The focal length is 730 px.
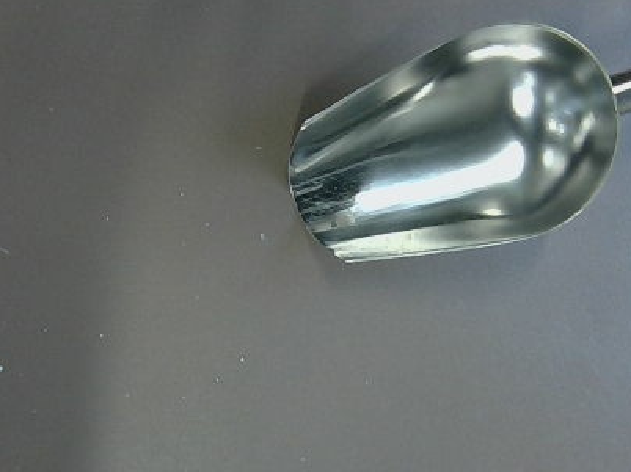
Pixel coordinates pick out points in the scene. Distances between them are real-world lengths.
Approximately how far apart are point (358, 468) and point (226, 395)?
7.9cm

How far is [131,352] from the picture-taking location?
0.353m

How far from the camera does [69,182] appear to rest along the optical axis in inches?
13.53

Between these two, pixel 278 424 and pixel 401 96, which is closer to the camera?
pixel 401 96

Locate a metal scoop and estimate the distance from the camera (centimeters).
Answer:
[459, 145], 34.0 centimeters

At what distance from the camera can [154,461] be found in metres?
0.358

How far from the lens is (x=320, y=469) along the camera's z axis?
370 millimetres

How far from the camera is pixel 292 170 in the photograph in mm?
349

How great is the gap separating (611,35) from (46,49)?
0.276 m

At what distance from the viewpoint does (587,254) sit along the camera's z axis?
380 millimetres

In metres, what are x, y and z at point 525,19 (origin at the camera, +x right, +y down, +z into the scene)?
(0.103, -0.107, 0.367)

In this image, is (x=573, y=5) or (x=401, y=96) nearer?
(x=401, y=96)

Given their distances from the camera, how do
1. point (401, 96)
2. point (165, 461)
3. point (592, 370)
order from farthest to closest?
1. point (592, 370)
2. point (165, 461)
3. point (401, 96)

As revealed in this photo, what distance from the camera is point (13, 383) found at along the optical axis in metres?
0.346

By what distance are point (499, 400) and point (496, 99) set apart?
0.155m

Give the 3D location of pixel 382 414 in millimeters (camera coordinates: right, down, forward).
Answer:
(34, 92, 372)

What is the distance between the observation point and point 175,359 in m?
0.356

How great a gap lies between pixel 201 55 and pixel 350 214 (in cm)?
10.4
